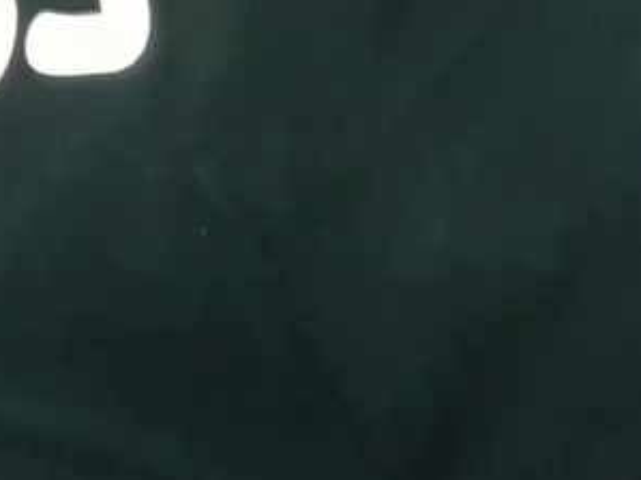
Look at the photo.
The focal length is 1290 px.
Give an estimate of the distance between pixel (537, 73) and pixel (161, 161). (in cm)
8 centimetres

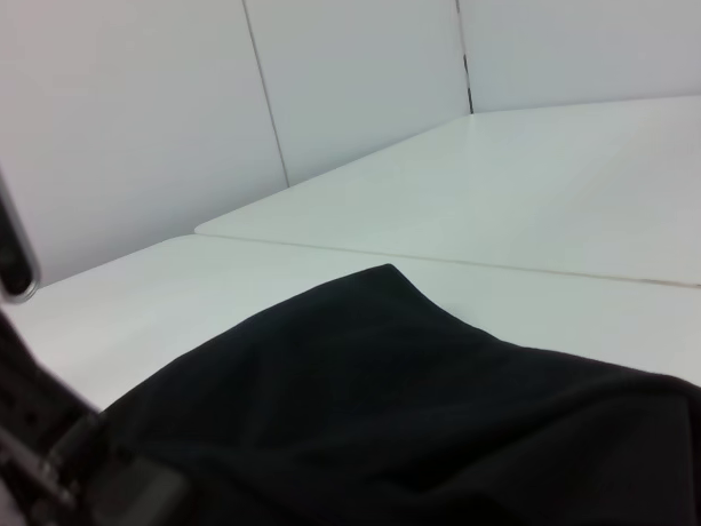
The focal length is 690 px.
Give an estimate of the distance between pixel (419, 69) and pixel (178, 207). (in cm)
44 centimetres

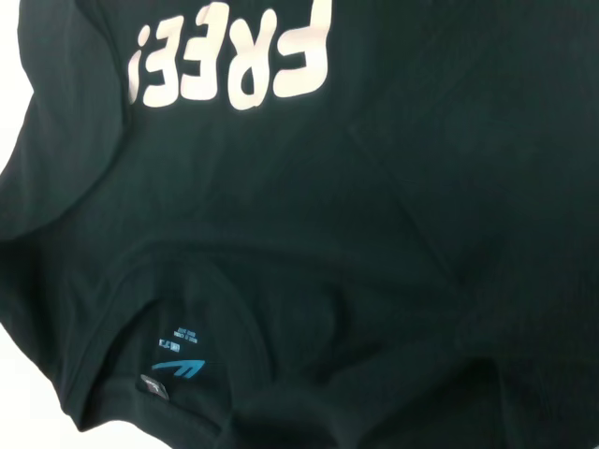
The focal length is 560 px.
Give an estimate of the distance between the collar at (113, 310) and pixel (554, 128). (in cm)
28 centimetres

